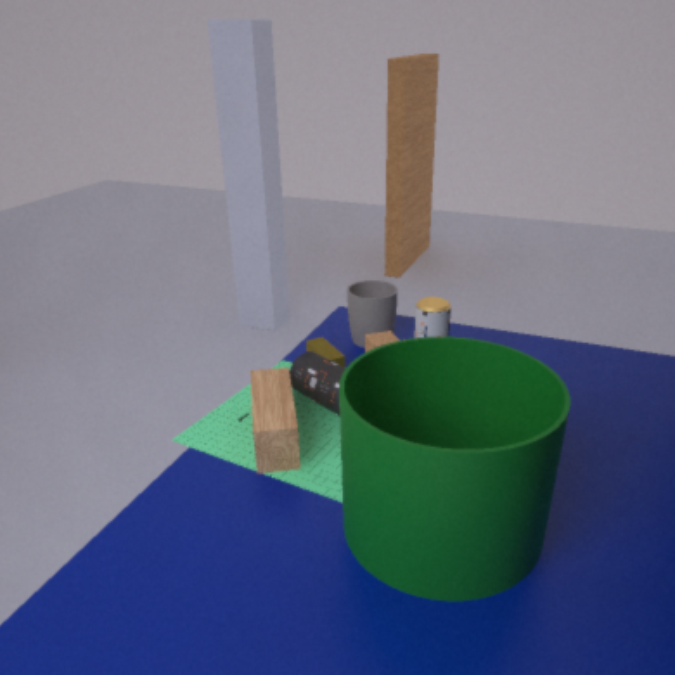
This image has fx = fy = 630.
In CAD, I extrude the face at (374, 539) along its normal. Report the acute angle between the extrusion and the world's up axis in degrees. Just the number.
89
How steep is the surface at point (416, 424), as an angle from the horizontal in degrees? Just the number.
89
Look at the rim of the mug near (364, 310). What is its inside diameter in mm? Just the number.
81
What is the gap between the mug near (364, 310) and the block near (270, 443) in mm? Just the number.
214
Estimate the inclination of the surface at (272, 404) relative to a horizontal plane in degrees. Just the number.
0
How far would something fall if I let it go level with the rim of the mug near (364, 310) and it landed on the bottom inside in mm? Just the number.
94
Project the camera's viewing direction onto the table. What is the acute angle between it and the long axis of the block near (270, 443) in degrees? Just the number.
7
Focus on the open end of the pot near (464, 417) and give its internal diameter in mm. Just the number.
219
